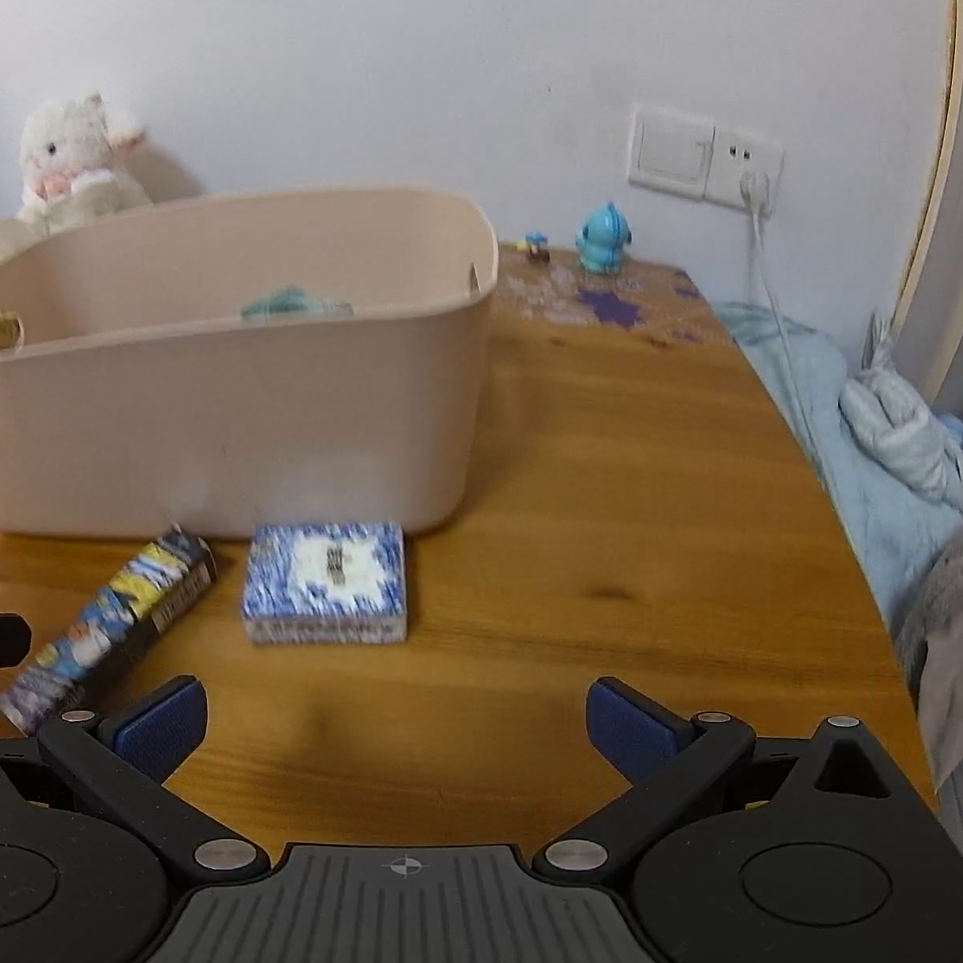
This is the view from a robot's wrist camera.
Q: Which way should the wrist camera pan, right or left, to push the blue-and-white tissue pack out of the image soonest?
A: right
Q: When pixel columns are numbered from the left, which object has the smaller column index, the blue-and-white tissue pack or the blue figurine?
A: the blue-and-white tissue pack
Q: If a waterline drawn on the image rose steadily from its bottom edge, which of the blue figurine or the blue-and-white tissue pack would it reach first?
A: the blue-and-white tissue pack
